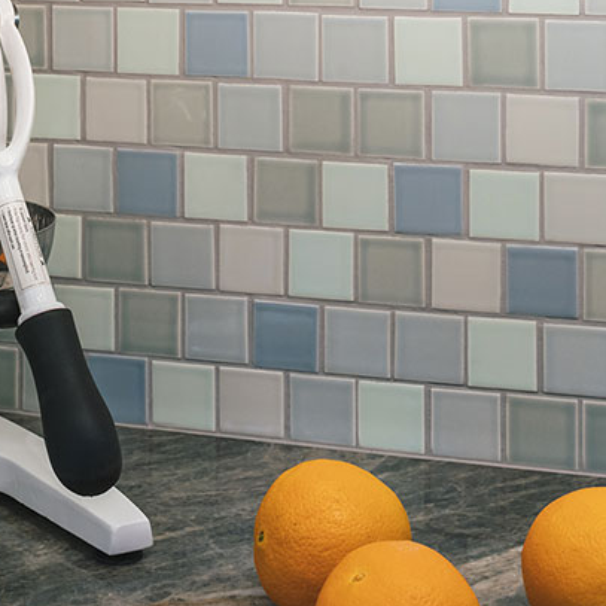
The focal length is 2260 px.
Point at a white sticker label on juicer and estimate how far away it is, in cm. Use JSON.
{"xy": [21, 246], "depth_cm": 122.1}
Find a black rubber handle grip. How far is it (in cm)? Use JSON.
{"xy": [70, 404], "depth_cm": 117.6}
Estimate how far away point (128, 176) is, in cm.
148.8
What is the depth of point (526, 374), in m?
1.429
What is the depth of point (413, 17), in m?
1.408
